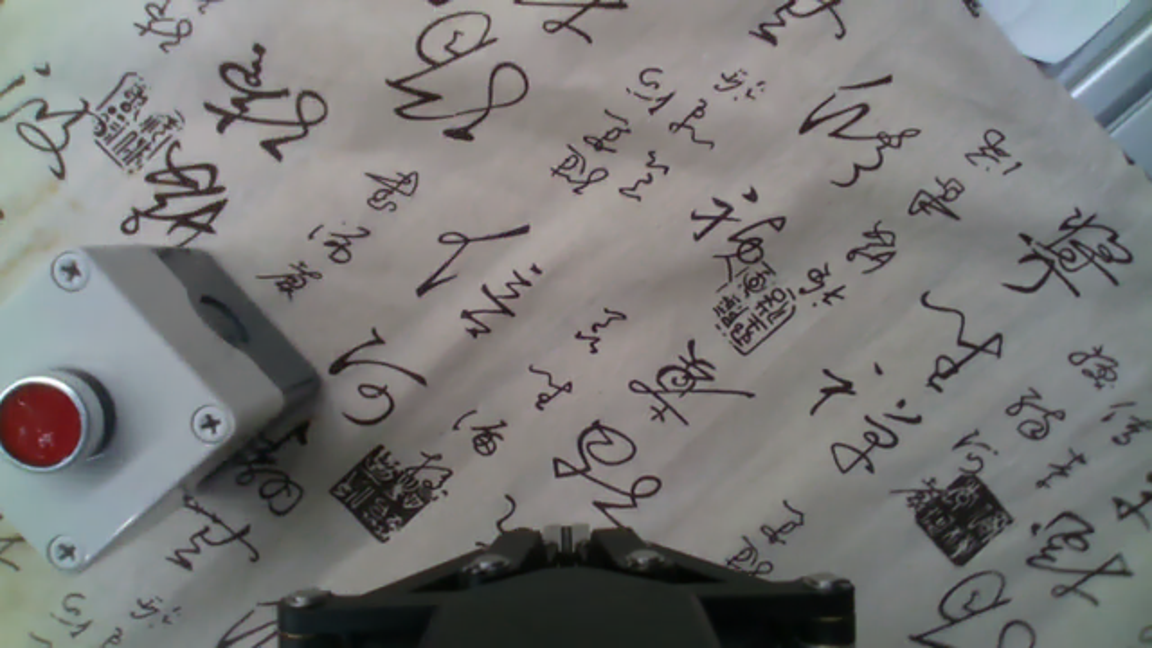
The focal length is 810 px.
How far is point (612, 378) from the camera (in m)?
0.321
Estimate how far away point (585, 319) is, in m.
0.319
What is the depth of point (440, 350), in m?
0.319
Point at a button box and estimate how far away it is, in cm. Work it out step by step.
Location: (125, 405)
Endpoints: (41, 282), (190, 481)
Apparent size = √((190 − 41)² + (481 − 282)²) = 249 px
Actual size ≈ 7.1 cm
Distance = focal length × actual size / apparent size = 810 × 7.1 / 249 = 23.1 cm
